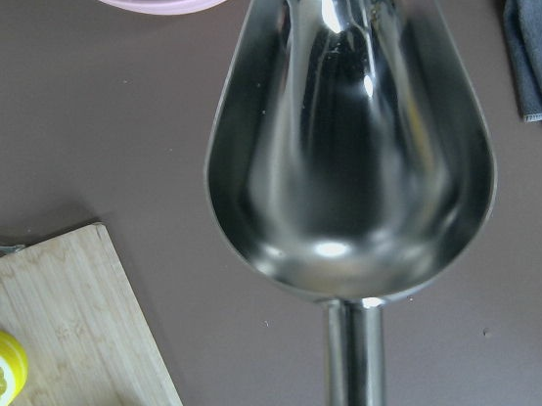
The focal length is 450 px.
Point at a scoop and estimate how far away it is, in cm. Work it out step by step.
Location: (350, 169)
Edges: (216, 218), (484, 218)
Size in the image = 484 - 216 = 268 px
Real size ~ 8.6 cm
Distance = focal length * real size / size in the image = 450 * 8.6 / 268 = 14.4 cm
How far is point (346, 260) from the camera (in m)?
0.129
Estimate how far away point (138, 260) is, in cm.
37.3
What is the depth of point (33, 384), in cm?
35.8
